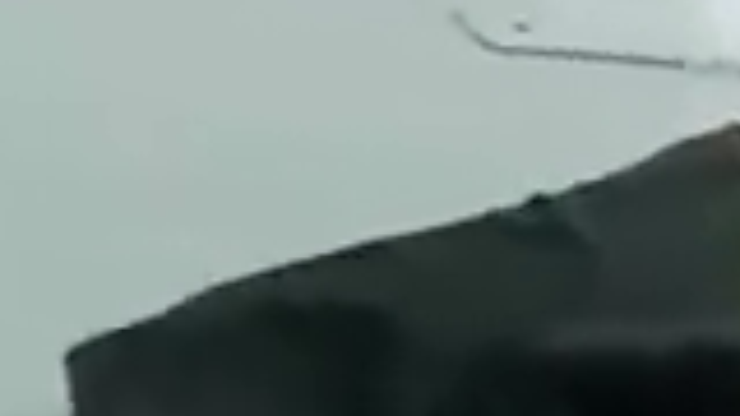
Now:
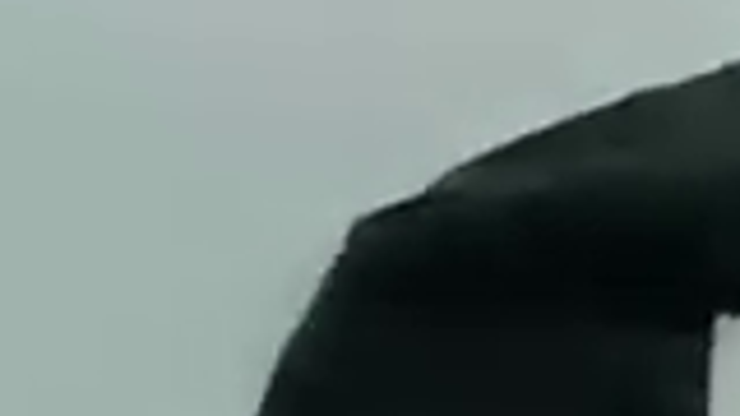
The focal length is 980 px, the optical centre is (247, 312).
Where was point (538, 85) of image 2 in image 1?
[299, 230]
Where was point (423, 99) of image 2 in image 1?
[179, 242]
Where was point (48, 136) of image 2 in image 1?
out of view
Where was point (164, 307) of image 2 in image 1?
out of view
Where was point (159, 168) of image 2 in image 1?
out of view
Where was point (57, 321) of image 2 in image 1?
out of view
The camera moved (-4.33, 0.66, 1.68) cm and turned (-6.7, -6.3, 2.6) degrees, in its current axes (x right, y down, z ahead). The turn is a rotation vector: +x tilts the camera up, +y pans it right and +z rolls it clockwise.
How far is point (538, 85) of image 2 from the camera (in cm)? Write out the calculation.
Same point in image 1: (299, 230)
Lens distortion: too large to triangulate
Depth ≈ 30.1 cm
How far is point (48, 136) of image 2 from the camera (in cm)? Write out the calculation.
Same point in image 1: out of view, so can't triangulate
Depth ≈ 27.8 cm
